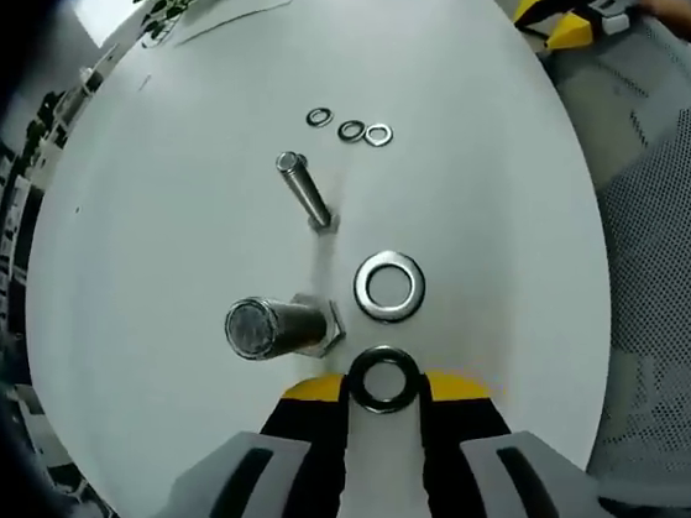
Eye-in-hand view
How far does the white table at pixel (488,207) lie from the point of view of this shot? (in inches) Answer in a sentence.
From the viewpoint of this photo, the white table at pixel (488,207) is 5.3 inches away.

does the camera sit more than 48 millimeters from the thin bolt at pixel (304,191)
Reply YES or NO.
YES

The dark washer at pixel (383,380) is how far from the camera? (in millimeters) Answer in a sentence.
The dark washer at pixel (383,380) sits 124 millimeters from the camera.

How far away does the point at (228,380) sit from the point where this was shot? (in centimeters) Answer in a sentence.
Along the camera's viewing axis, the point at (228,380) is 13.6 centimeters out.

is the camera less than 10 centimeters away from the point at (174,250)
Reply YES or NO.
NO

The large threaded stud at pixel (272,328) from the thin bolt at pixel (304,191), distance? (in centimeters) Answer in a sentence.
The distance of the large threaded stud at pixel (272,328) from the thin bolt at pixel (304,191) is about 5.8 centimeters.

